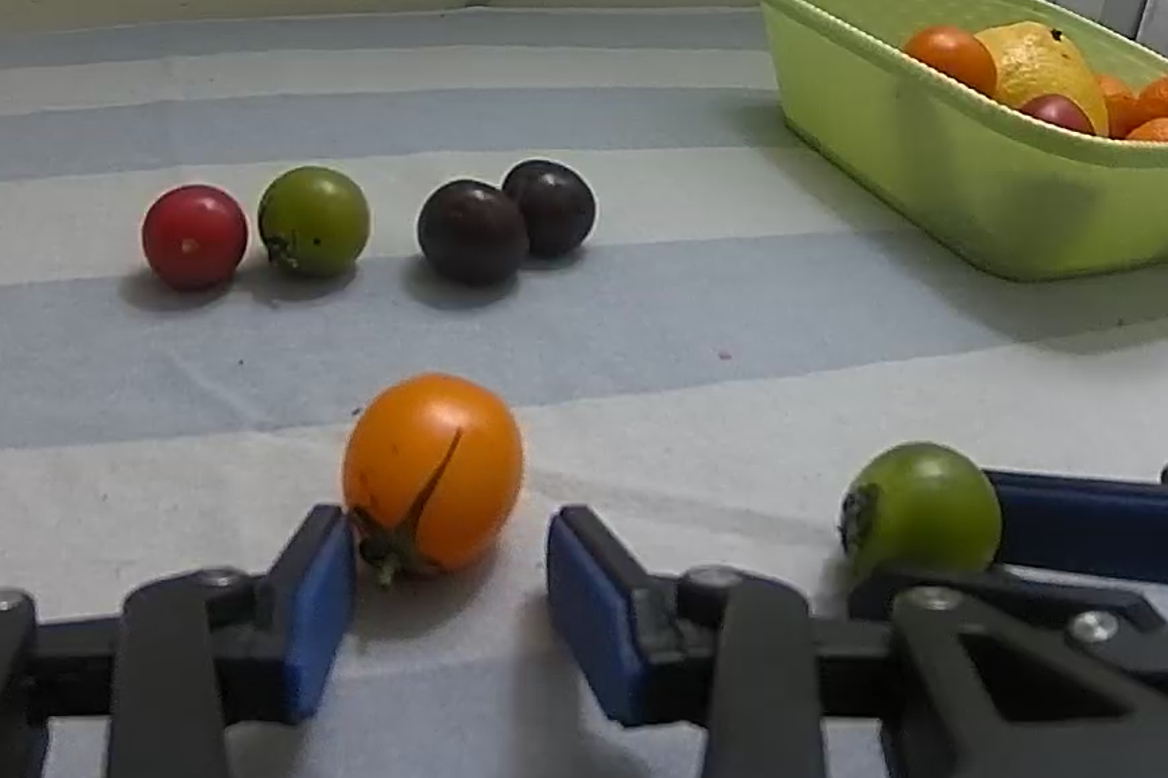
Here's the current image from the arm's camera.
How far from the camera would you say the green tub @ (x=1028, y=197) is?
About 24.8cm.
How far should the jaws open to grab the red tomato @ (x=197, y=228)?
About 2.5cm.
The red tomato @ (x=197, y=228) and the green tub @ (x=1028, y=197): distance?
About 22.1cm.
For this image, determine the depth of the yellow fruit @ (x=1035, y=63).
About 27.7cm.
